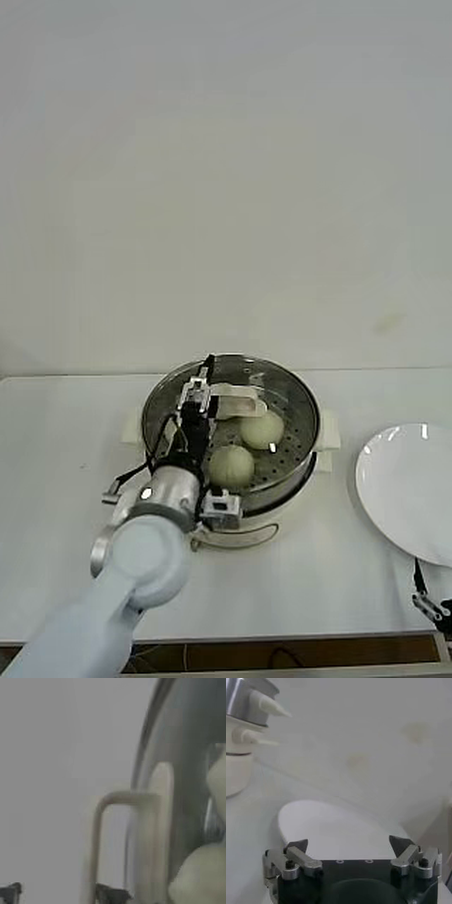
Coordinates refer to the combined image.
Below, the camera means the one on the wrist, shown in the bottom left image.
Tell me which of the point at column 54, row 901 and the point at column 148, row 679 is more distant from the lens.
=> point at column 148, row 679
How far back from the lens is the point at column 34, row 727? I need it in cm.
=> 51.8
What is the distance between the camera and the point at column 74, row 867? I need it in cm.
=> 50.6
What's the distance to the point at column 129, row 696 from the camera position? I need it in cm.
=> 55.5
